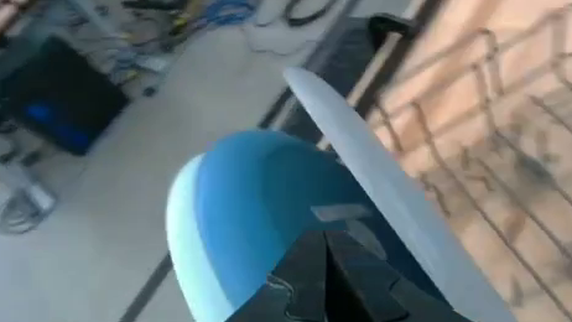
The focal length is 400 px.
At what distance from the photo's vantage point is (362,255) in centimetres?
8.5

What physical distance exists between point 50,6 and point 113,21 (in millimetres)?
595

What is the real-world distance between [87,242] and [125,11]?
1.75 m

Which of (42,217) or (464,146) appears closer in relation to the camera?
(464,146)

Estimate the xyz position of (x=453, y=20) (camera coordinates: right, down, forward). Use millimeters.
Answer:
(239, -199, 575)

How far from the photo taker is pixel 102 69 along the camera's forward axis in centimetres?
257.2

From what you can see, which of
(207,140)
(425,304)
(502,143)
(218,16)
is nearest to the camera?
(425,304)

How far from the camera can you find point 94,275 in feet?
5.98

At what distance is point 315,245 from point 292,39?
2095 mm

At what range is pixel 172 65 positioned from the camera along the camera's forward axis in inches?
98.14

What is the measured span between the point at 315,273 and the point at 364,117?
0.50 meters

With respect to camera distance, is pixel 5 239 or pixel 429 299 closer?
pixel 429 299

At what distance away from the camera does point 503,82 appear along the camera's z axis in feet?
1.60

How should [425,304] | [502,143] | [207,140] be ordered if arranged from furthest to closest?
1. [207,140]
2. [502,143]
3. [425,304]

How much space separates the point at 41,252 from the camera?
6.849 feet

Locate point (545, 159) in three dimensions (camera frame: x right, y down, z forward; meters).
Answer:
(0.273, -0.002, 0.417)

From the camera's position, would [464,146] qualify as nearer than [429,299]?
No

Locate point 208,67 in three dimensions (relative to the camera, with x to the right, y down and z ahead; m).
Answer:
(-0.439, -0.528, 2.305)

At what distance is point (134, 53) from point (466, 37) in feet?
8.10

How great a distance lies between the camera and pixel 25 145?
2674mm

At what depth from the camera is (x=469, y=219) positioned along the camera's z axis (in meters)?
0.42

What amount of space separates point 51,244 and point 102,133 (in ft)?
2.31

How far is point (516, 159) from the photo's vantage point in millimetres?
430
